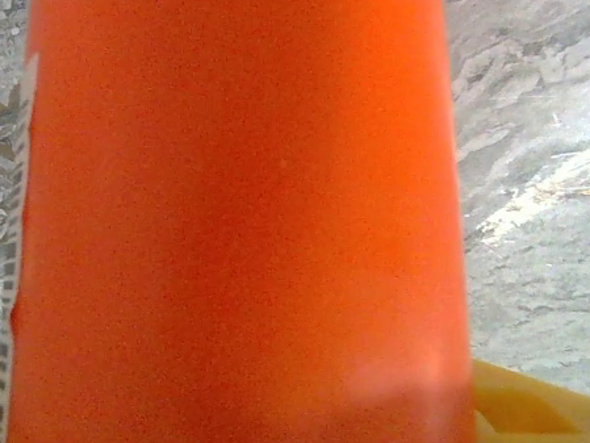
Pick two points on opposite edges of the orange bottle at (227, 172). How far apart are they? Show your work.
True size: about 5.3 cm
Opposite edges: (29, 172), (455, 172)
Apparent size = 455 - 29 = 426 px
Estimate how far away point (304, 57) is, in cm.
5.5
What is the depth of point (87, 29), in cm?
5.9
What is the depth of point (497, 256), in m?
0.133
